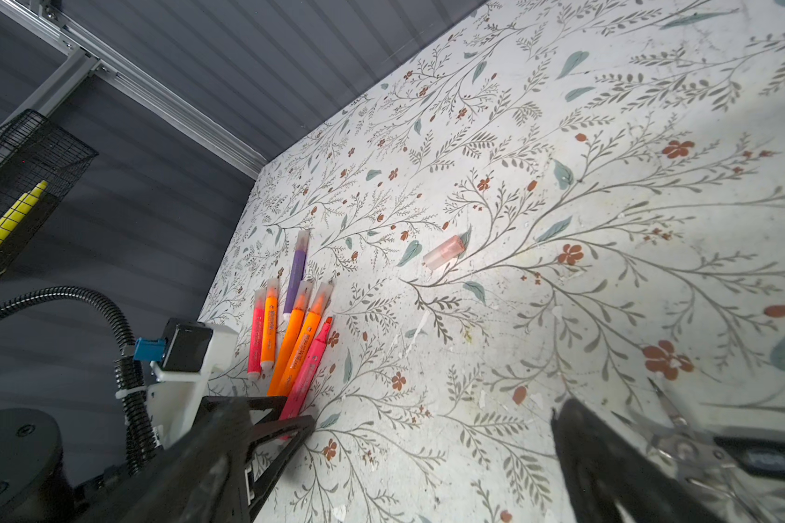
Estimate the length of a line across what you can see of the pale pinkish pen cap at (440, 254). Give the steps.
Actual size ≈ 3.8 cm
Edges: (425, 264), (462, 241)
Apparent size = √((462 - 425)² + (264 - 241)²) = 44 px
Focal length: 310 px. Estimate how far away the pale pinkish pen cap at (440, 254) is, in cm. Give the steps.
Depth = focal length × actual size / apparent size = 310 × 3.8 / 44 = 26.8 cm
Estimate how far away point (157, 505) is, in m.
0.061
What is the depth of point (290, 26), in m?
0.553
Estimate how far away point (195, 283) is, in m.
0.692
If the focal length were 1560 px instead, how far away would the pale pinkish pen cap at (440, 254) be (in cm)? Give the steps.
Depth = focal length × actual size / apparent size = 1560 × 3.8 / 44 = 134.7 cm
